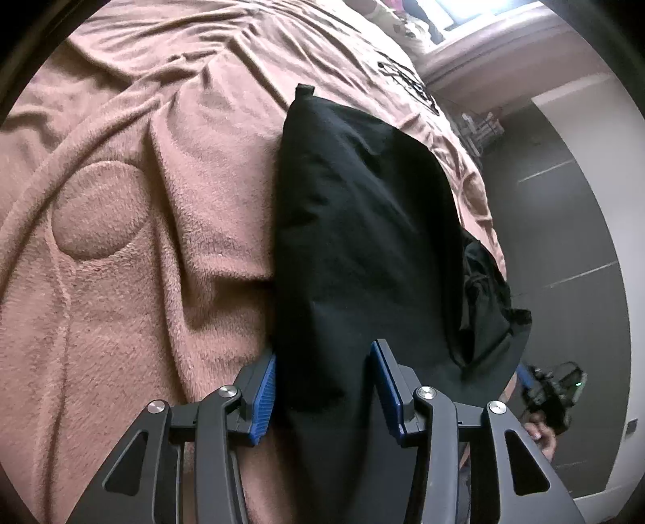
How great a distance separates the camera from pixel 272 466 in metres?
0.093

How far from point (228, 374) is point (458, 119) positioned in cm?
173.2

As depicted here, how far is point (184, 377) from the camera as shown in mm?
83

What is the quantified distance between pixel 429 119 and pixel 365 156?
1.411 feet

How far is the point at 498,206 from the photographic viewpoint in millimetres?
1366

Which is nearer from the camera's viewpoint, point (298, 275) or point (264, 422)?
point (264, 422)

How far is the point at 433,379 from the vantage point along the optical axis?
0.161 meters

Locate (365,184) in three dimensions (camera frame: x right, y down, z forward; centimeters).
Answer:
(2.5, -5.8, 14.4)

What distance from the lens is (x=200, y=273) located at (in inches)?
3.81

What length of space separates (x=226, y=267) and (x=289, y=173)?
6.2 centimetres

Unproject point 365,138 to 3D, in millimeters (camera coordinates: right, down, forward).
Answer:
(30, -102, 159)

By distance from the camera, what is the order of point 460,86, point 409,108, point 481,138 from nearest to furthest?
point 409,108
point 460,86
point 481,138

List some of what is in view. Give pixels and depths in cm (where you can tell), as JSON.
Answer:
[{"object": "brown blanket", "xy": [121, 302], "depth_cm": 7.6}, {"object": "dark tiled floor", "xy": [564, 242]}]

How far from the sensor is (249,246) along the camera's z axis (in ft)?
0.390

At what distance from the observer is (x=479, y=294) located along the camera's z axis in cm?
24.4

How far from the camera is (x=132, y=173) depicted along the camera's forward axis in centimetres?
8.7

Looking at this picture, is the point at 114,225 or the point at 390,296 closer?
the point at 114,225

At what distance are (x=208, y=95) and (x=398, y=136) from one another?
150 mm
